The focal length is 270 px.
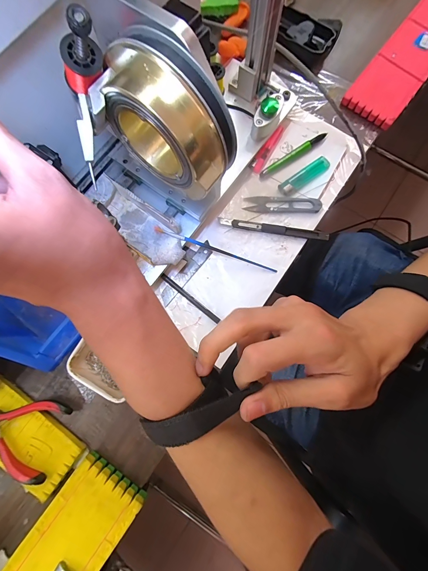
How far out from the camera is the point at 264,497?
183 mm

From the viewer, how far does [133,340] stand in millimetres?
153

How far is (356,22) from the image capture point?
45.3 cm

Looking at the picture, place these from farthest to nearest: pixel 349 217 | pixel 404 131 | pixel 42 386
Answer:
pixel 404 131
pixel 349 217
pixel 42 386

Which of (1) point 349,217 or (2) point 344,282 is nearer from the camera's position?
(2) point 344,282

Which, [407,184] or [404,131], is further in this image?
[404,131]

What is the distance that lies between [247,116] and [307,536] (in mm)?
456

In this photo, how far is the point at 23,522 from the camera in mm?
306

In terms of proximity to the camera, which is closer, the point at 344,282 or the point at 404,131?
the point at 344,282

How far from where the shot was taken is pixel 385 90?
39.7 cm

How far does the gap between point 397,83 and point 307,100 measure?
13.0 cm

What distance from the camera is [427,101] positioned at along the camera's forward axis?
3.755ft

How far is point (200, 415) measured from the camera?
166 mm

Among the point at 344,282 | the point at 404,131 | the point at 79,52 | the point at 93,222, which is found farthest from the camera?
the point at 404,131

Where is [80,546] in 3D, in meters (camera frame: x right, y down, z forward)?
(-0.138, 0.269, 0.282)

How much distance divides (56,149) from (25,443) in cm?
32.7

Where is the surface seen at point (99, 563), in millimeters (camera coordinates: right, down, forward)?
(-116, 282, 277)

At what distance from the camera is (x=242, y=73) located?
14.12 inches

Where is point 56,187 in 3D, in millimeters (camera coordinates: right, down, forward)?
(-78, -49, 136)

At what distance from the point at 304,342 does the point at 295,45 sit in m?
0.466

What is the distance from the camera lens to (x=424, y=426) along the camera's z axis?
25.4 centimetres

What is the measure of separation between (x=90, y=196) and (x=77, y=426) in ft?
0.888

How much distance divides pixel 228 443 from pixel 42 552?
0.873 feet
